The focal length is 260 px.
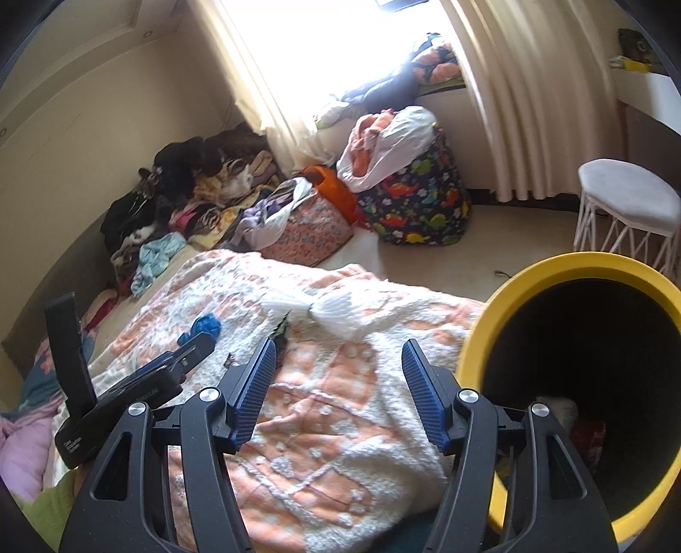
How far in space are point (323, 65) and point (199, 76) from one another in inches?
57.83

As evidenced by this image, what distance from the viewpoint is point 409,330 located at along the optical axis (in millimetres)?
255

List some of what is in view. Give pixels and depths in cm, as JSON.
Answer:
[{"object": "blue bag", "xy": [204, 326], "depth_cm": 35.6}, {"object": "yellow-rimmed black bin", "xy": [549, 266], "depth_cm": 19.8}]

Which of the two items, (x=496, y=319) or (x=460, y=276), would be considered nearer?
(x=496, y=319)

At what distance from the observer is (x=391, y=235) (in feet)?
4.051

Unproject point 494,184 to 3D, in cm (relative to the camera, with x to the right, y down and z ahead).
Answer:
(76.7, -46.8, 106.0)

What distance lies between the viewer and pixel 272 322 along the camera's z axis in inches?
13.73

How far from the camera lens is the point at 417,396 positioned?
92mm

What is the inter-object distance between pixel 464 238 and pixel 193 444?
4.111 ft

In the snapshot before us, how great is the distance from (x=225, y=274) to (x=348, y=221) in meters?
1.161

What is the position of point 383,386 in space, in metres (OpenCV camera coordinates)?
(0.037, 0.090, 0.206)

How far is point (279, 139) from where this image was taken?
5.200 ft

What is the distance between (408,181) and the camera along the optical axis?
955 millimetres

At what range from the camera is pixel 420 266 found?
3.656 ft

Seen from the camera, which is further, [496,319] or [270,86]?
[270,86]

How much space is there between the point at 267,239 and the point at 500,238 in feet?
3.781

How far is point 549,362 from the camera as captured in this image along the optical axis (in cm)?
22.3

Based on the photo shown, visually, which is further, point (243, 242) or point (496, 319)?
point (243, 242)
